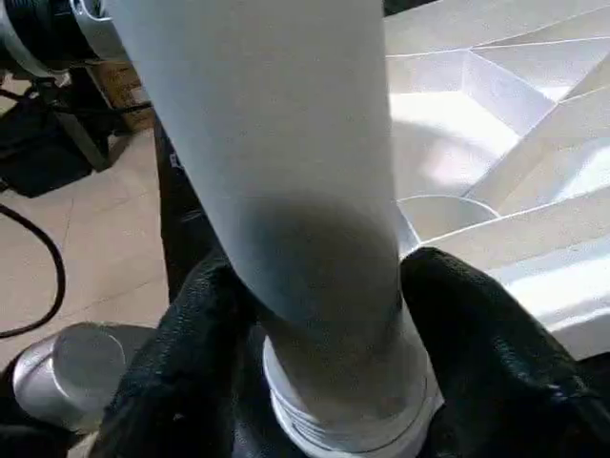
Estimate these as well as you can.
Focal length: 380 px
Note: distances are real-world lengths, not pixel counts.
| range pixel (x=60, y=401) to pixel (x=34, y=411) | 0.021 metres |
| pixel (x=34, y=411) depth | 0.280 metres |
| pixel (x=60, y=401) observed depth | 0.280 metres |
